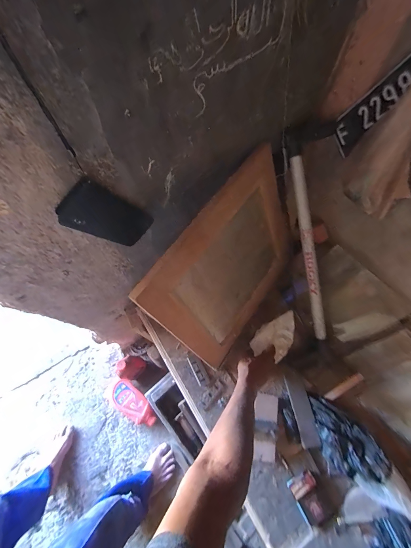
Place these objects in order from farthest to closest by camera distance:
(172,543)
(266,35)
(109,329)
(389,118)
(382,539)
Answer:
(109,329)
(382,539)
(389,118)
(266,35)
(172,543)

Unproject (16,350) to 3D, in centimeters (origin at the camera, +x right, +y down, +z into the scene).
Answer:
(-91.0, 36.8, 120.0)

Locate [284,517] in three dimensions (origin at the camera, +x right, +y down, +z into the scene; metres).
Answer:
(0.183, 0.564, 0.579)

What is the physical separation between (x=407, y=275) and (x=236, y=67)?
21.38 inches

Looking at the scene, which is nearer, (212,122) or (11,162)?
(11,162)

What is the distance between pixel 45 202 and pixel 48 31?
205mm

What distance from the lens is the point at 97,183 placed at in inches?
15.63

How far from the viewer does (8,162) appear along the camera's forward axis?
311mm

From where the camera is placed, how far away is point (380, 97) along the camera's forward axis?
0.433 m

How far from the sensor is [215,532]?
0.939 feet

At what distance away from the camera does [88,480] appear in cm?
100.5

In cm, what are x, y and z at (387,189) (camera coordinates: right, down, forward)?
(33.1, -15.5, 45.6)

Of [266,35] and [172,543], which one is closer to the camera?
[172,543]

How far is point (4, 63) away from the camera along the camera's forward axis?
9.57 inches

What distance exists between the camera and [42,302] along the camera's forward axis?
22.35 inches

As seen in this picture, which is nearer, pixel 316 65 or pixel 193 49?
pixel 193 49

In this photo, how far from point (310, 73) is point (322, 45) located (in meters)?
0.039

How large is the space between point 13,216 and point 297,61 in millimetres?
522

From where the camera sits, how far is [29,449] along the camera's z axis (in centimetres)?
104.6

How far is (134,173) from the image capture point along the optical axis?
419mm

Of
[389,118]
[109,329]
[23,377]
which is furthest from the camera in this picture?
[23,377]

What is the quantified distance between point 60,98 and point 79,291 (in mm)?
431

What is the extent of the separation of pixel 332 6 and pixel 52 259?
0.624 m
